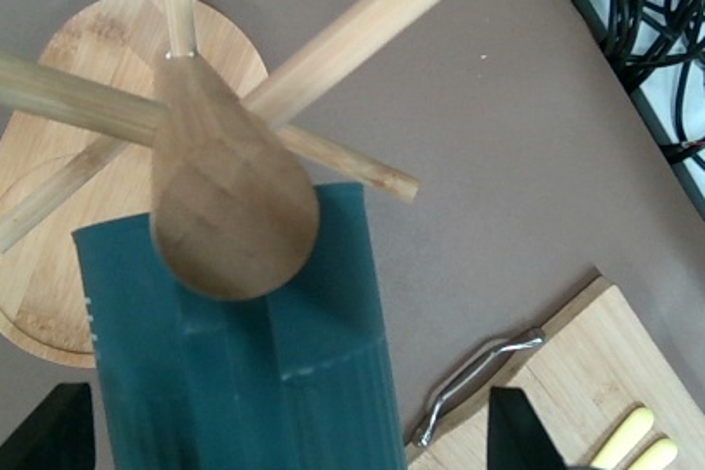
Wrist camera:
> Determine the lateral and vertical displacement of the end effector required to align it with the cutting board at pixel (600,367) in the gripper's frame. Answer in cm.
right by 20.2 centimeters; down by 10.5 centimeters
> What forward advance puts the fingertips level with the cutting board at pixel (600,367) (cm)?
30.6 centimeters
